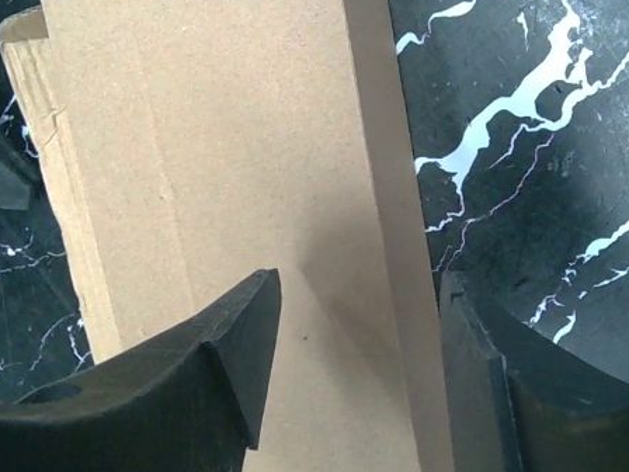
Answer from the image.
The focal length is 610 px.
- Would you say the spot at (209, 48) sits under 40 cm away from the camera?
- Yes
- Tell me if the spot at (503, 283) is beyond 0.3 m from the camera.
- No
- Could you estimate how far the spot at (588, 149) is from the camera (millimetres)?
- 180 mm
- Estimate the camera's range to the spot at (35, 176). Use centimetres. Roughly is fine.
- 27 cm
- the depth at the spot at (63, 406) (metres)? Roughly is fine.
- 0.07 m
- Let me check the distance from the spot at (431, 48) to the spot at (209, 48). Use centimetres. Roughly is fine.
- 7 cm
